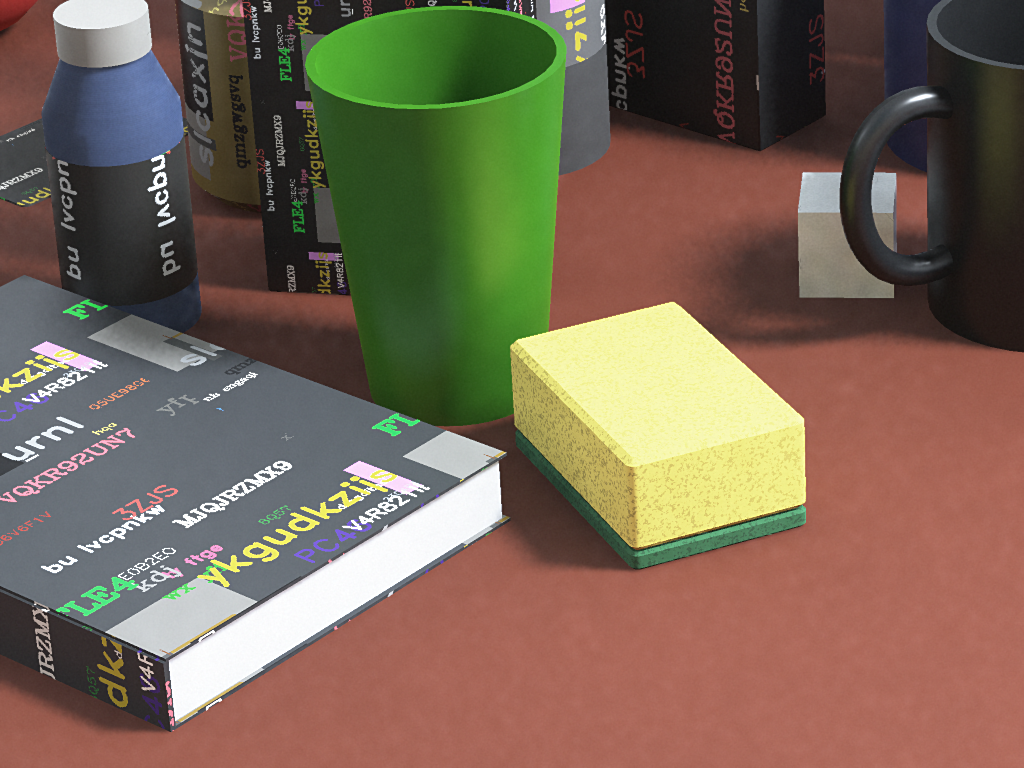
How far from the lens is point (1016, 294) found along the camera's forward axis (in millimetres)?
1216

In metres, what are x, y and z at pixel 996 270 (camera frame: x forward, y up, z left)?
(1.215, 0.035, -0.151)

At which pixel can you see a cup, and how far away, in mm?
(443,197), 1155 mm

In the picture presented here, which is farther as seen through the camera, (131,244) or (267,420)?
(131,244)

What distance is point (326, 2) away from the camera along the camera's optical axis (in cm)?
123.6

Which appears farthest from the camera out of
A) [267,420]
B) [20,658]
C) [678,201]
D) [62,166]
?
[678,201]

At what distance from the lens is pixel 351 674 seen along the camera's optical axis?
1076 mm

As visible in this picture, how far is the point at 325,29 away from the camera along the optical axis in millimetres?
1241

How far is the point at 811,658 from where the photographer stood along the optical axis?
107.1 cm

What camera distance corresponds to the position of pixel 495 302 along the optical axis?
1.180 meters

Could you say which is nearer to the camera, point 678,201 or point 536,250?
point 536,250

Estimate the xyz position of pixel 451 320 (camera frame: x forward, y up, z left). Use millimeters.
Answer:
(1180, 19, 18)

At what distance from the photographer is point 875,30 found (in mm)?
1461

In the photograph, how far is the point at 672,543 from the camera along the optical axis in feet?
3.671

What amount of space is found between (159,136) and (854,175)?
0.723ft

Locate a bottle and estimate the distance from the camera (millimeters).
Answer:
(119,167), 1231 millimeters

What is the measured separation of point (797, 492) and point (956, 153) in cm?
14.2

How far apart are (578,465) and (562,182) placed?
0.236m

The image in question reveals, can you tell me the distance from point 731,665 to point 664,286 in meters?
0.236
